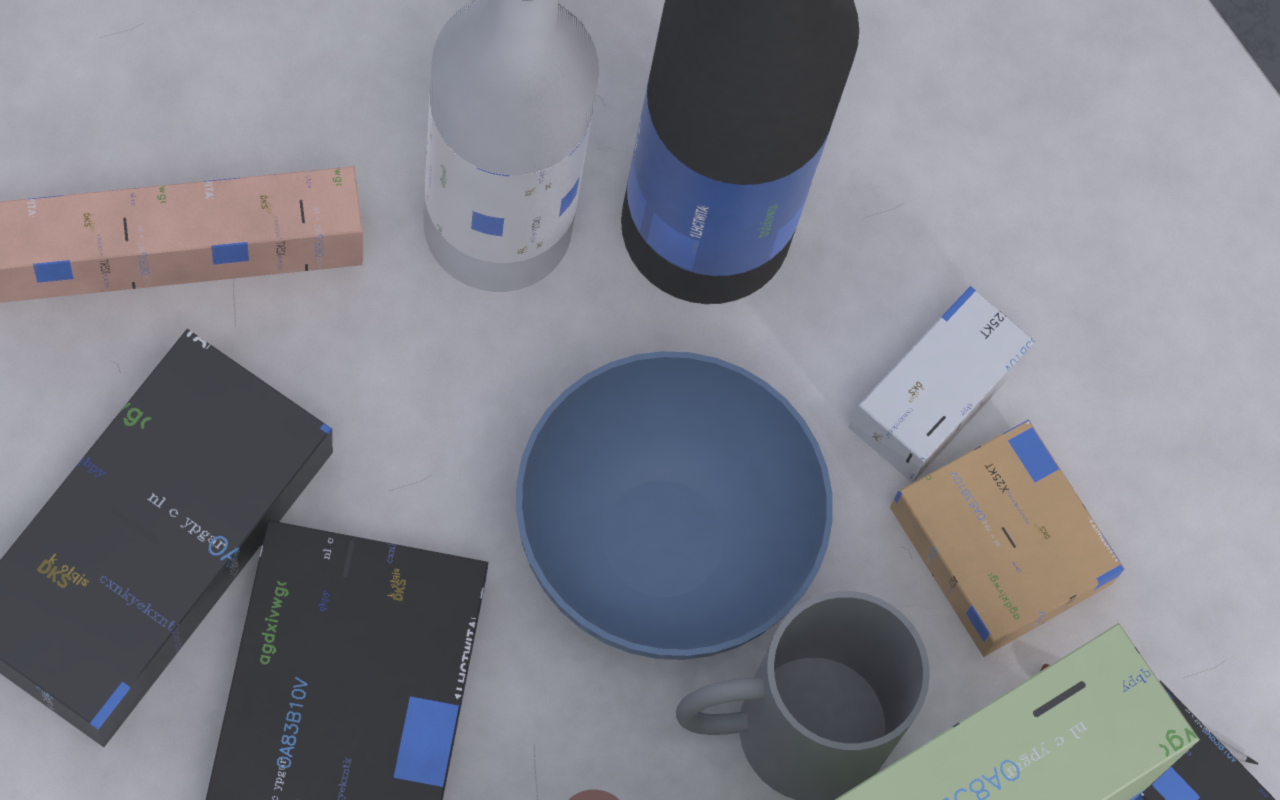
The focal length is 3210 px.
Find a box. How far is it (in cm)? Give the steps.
Location: (941, 384)
Opposite edges: (878, 452), (1004, 315)
Size in pixels = √((1004 − 878)² + (452 − 315)²) = 186 px
Real size ≈ 9.3 cm
Distance from the camera = focal length × real size ÷ size in pixels = 3210 × 9.3 ÷ 186 = 160.5 cm
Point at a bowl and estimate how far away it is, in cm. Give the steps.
Location: (673, 505)
Opposite edges: (516, 505), (832, 505)
Size in pixels = 832 − 516 = 316 px
Real size ≈ 15.1 cm
Distance from the camera = focal length × real size ÷ size in pixels = 3210 × 15.1 ÷ 316 = 153.4 cm
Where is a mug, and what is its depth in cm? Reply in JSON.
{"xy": [829, 689], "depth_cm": 156.2}
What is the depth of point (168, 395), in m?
1.546
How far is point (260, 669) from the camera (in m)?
1.514
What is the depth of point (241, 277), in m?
1.609
